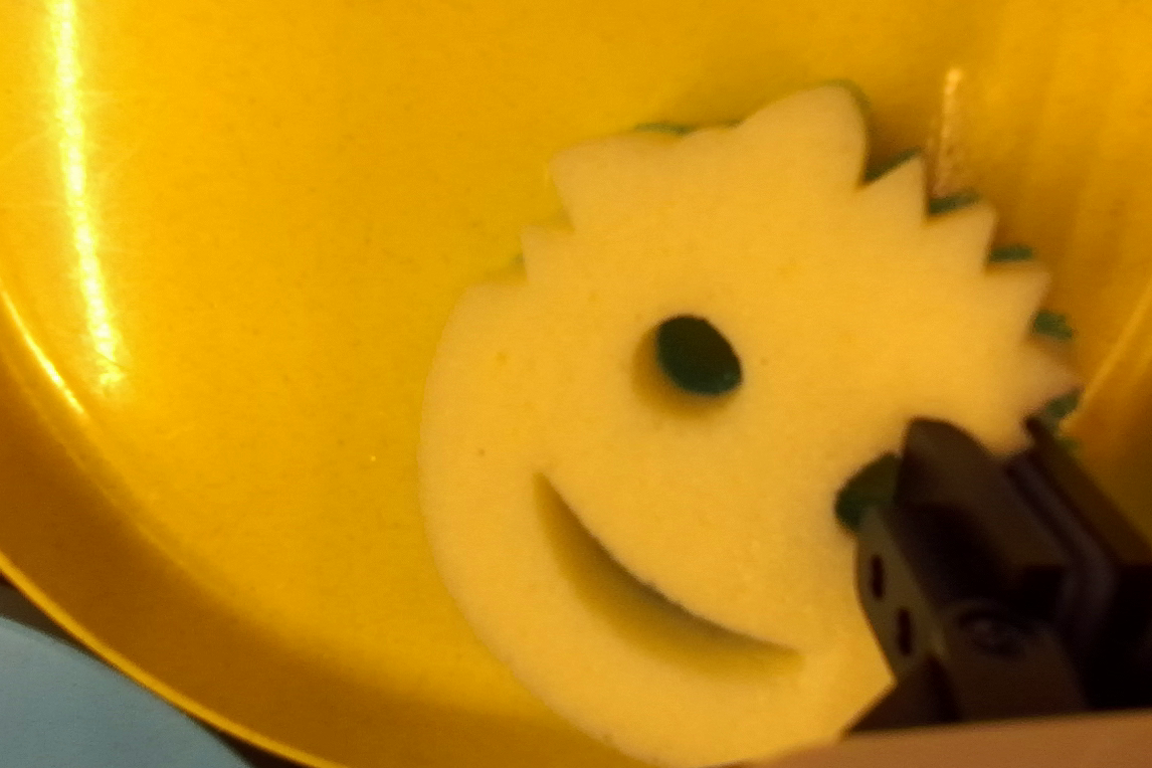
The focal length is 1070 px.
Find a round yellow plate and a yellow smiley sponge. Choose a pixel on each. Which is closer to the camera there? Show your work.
Round yellow plate: at (159, 192), depth: about 19.0 cm
Yellow smiley sponge: at (755, 313), depth: about 14.9 cm
Depths: 14.9 < 19.0
Closer: yellow smiley sponge
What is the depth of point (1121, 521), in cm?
12.4
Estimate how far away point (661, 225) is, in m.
0.149
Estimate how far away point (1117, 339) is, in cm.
19.0
